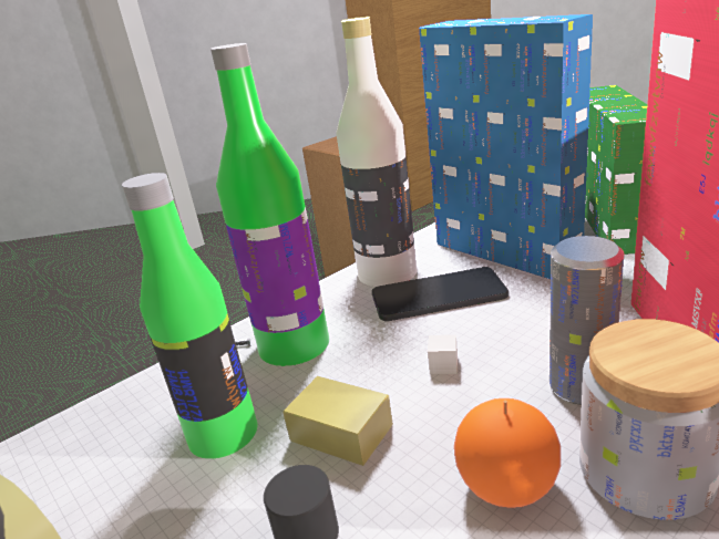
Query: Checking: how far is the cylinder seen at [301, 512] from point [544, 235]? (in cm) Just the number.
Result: 41.8
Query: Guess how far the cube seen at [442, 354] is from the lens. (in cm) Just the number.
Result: 52.9
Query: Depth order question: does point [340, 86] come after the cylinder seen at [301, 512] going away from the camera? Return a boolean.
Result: True
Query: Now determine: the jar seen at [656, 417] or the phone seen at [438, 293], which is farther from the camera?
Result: phone
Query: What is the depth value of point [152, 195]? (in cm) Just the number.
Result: 39.7
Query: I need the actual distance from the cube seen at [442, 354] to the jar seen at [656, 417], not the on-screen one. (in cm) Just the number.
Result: 21.7
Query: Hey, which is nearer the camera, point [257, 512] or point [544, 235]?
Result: point [257, 512]
